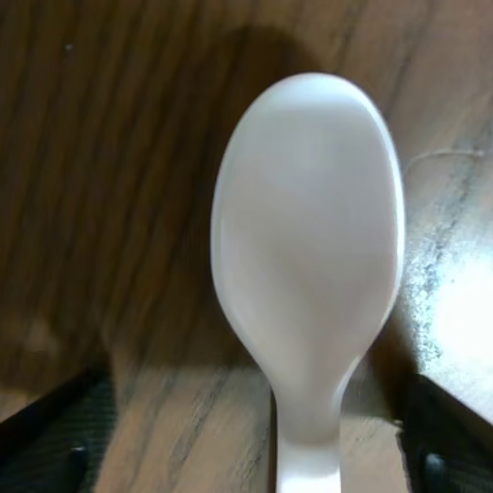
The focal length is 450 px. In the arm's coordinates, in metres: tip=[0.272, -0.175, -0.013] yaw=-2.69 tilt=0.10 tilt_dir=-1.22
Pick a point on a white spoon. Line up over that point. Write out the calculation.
White spoon: pixel (307, 207)
Spot straight below the gripper: (252, 399)
Offset right in the picture ≈ 0.009 m
Offset up in the picture ≈ 0.046 m
Picture right, in the arm's axes = (cos(yaw), sin(yaw)) = (cos(-2.69), sin(-2.69)) = (-0.900, -0.436)
Picture up, in the arm's axes = (-sin(yaw), cos(yaw)) = (0.436, -0.900)
Move = offset right × picture right + offset up × picture up = 0.009 × (-0.900, -0.436) + 0.046 × (0.436, -0.900) = (0.012, -0.045) m
New position = tip + move = (0.272, -0.175) + (0.012, -0.045) = (0.284, -0.220) m
Distance to move = √(0.012² + (-0.045)²) = 0.047 m
Already lined up (within 0.02 m)? 0.047 ≥ 0.02, so no
